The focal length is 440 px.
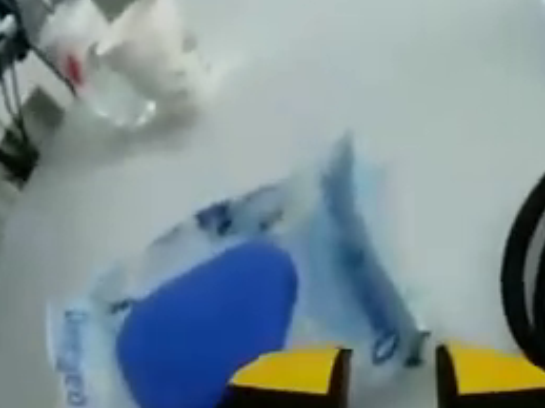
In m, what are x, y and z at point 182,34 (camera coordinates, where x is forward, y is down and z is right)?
(0.284, -0.111, -0.066)

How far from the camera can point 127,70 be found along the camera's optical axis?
28.0 cm

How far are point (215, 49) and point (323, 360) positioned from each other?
12.97 inches

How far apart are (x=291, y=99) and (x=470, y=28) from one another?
0.11 meters

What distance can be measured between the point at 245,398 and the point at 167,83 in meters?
0.25

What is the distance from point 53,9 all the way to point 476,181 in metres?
0.31

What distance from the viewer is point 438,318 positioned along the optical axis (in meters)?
0.14

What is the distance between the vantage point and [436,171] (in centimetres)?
17.0

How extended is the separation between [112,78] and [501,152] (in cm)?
29.0

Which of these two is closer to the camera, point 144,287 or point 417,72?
point 417,72

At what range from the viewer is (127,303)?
0.778 ft

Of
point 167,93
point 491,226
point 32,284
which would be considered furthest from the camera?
point 32,284

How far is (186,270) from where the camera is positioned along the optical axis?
222 mm

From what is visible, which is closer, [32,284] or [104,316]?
[104,316]

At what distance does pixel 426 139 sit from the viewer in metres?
0.18

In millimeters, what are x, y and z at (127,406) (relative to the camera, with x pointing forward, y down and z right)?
(203, 104, -78)

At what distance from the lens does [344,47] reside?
0.25 m

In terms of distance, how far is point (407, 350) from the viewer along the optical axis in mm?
139

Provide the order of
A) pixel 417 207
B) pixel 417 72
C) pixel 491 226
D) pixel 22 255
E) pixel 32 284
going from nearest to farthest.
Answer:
pixel 491 226
pixel 417 207
pixel 417 72
pixel 32 284
pixel 22 255

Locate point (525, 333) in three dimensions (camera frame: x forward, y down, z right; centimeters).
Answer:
(10.7, 3.9, 6.8)

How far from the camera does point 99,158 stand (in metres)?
0.39

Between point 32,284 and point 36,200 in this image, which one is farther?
point 36,200

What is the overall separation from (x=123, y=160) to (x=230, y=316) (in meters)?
0.21
